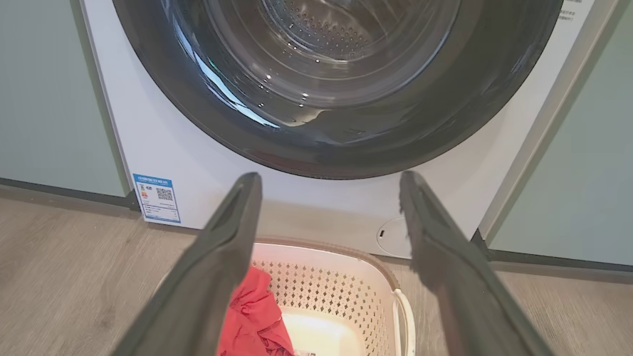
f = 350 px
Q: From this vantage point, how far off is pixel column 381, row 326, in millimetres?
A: around 509 millimetres
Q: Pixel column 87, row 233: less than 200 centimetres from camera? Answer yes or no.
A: yes
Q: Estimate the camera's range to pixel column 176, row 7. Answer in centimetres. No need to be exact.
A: around 40 centimetres
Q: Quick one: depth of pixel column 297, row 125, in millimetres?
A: around 469 millimetres
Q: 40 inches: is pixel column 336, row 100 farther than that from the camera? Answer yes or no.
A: no
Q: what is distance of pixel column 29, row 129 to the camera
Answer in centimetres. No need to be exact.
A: around 58 centimetres
